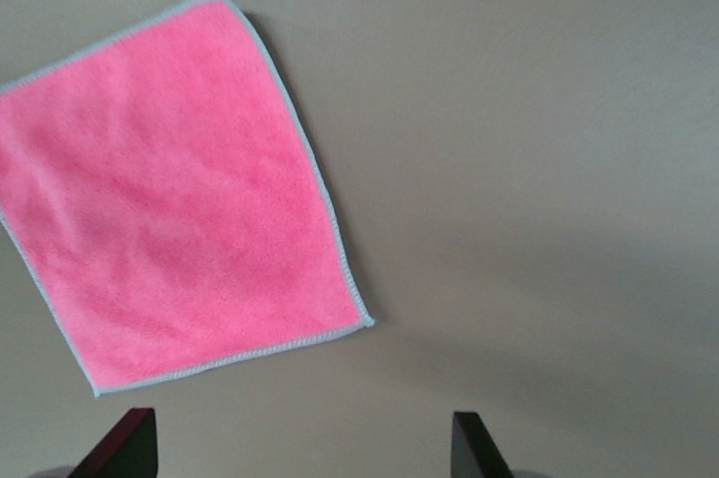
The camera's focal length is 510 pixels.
Query: Find the distance between the towel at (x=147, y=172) and the camera. A rough figure will do.
Result: around 0.35 m
Query: To line the hand up with the towel, how far left or right, and how far up or down? A rough figure will do.
Result: 0.12 m left, 0.08 m up
